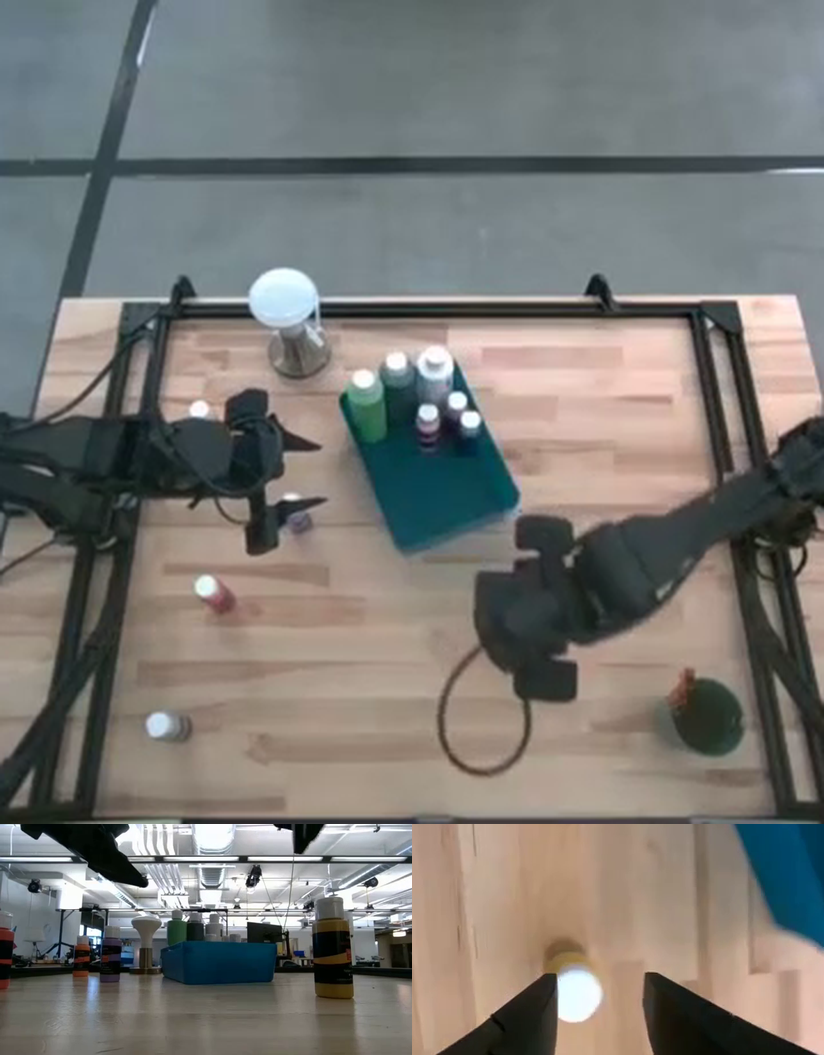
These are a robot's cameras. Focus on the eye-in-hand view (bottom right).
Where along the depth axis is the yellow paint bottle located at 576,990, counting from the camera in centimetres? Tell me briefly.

I'd say 17.2 cm.

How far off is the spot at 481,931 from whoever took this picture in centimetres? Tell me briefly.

The depth is 25.3 cm.

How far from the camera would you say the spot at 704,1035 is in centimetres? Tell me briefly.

7.1 cm, roughly.

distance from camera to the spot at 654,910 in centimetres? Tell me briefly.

It's about 27.7 cm away.

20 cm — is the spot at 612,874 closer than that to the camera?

nope

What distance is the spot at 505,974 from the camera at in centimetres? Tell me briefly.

26.0 cm.

